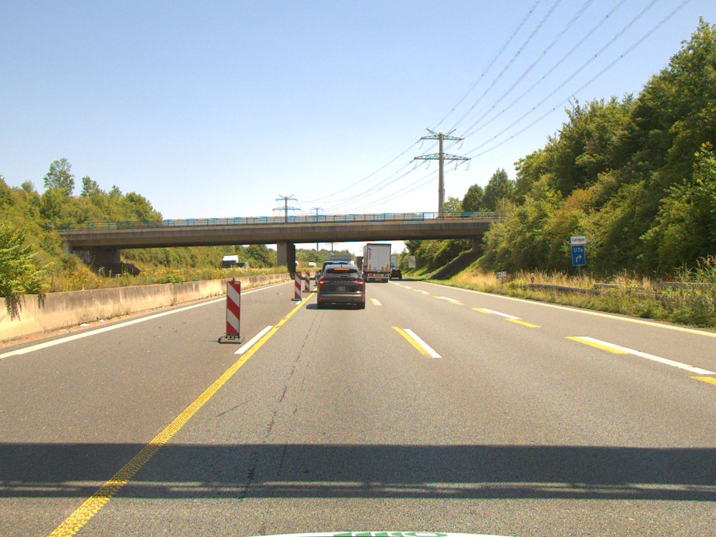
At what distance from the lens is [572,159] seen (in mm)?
62391

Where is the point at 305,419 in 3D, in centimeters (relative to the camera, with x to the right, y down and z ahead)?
(-53, 146, 736)

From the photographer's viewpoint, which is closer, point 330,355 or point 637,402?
point 637,402

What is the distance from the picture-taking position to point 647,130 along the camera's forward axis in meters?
49.4

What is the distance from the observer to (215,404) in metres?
8.04

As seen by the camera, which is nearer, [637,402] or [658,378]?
[637,402]

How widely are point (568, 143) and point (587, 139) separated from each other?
235 inches

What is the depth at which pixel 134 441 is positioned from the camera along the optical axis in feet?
20.5

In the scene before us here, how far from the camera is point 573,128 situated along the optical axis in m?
63.6

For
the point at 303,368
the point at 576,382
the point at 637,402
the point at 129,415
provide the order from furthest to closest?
the point at 303,368, the point at 576,382, the point at 637,402, the point at 129,415

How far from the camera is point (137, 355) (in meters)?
12.0

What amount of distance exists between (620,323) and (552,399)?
534 inches

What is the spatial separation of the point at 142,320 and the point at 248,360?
8924mm

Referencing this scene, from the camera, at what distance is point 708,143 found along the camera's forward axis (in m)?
29.8

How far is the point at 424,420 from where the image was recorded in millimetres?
7283

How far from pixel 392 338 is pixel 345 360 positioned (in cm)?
403

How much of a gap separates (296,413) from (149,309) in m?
17.4

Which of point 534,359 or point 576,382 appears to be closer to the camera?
point 576,382

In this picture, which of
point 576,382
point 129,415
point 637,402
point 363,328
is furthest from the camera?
point 363,328

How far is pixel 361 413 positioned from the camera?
7573mm

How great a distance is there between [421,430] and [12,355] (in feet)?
26.5

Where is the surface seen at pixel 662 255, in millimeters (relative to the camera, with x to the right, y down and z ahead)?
(13339, -526, 31746)

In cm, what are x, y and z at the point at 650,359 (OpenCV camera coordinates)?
(507, 151, 1256)
